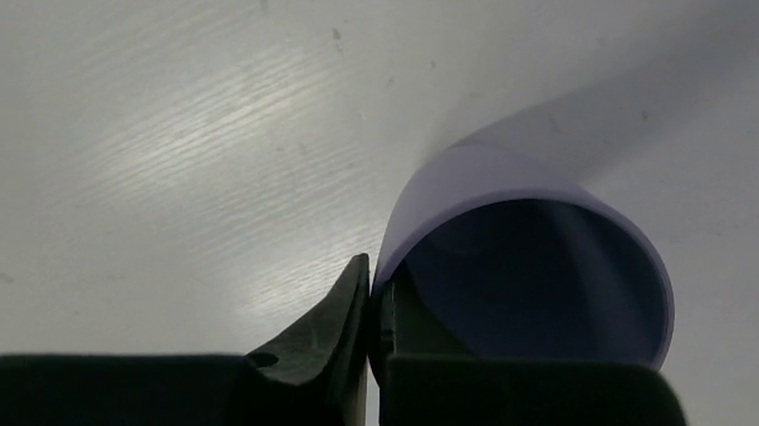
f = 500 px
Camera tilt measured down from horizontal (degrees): 70
